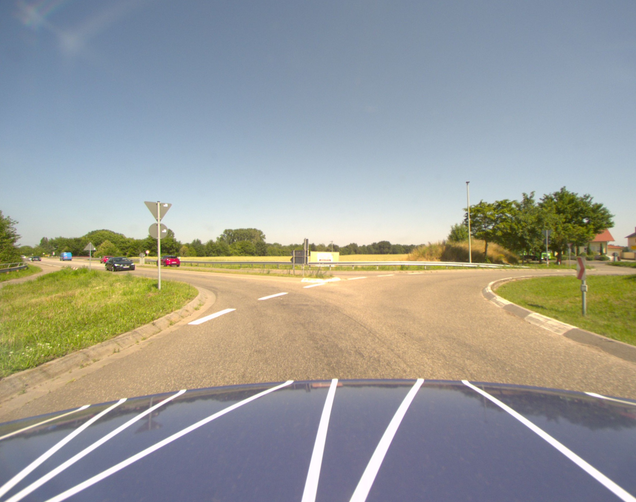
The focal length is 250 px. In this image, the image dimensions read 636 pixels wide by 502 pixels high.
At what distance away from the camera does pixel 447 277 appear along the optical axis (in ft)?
50.8

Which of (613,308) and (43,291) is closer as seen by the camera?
(613,308)

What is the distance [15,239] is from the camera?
34188mm

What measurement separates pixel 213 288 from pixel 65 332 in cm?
788

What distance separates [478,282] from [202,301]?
12.9 m

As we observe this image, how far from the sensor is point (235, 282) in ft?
50.1

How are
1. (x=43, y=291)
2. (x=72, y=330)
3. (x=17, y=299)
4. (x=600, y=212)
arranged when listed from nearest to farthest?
(x=72, y=330), (x=17, y=299), (x=43, y=291), (x=600, y=212)

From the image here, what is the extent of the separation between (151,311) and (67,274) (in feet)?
66.4

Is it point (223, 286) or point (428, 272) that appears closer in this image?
point (223, 286)

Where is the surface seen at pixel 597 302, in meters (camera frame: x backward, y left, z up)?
(-6.29, -7.57, -1.40)

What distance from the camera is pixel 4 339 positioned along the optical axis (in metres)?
5.17

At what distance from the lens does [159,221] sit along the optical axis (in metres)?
9.69

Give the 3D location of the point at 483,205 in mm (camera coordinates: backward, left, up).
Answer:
(-26947, -18448, 5068)

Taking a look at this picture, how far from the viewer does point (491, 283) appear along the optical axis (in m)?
11.8

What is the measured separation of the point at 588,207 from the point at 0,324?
47783mm

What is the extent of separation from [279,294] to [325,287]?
243 cm

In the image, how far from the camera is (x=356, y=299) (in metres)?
8.74

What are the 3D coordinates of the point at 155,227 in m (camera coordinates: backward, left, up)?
(-9.57, 5.79, 0.81)

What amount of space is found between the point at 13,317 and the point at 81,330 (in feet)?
13.0

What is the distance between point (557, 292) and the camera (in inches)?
348

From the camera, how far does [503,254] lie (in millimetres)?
35620

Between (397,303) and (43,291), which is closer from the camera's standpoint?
(397,303)

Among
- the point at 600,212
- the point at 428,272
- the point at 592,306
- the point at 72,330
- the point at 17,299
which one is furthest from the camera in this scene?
the point at 600,212
